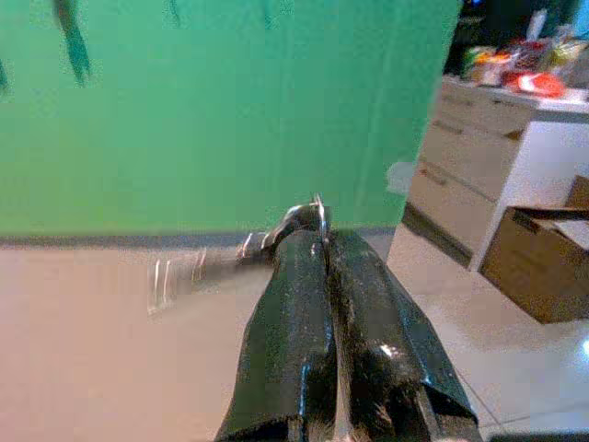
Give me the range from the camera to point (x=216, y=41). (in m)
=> 0.358
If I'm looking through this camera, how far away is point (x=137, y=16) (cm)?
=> 33.3
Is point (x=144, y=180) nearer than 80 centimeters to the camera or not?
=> yes
